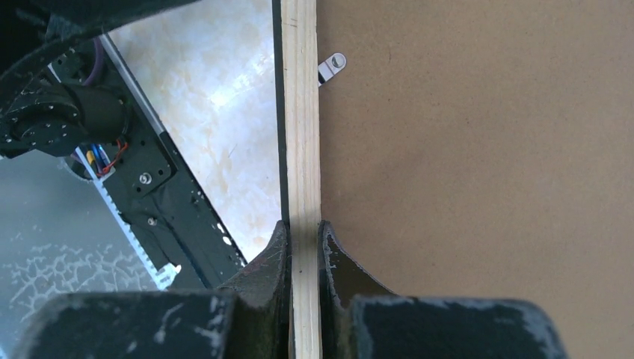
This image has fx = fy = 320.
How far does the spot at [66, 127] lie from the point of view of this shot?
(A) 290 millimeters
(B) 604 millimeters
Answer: A
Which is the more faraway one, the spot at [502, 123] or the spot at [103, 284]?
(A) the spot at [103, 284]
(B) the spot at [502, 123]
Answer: A
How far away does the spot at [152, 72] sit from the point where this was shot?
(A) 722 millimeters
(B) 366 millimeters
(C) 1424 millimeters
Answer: B
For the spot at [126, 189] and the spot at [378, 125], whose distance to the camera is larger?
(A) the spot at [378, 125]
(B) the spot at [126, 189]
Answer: B
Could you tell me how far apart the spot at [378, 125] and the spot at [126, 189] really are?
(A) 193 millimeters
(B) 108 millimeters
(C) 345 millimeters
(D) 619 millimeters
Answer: C
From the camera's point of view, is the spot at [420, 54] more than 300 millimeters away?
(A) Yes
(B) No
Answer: B
